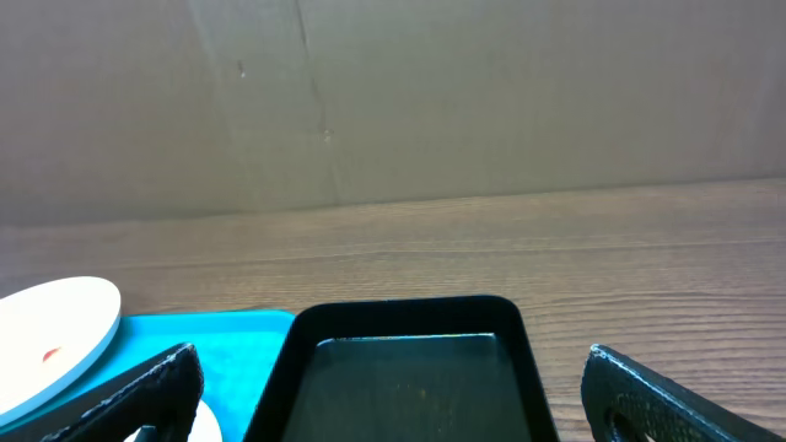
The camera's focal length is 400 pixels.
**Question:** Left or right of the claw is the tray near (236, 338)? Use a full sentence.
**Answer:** For alignment with the tray near (236, 338), the direction of travel is left.

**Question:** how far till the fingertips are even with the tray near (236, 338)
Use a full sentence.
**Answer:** The along-axis distance from the fingertips to the tray near (236, 338) works out to 0.23 m.

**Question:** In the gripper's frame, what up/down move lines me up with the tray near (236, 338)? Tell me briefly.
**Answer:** Go 0.19 m down.

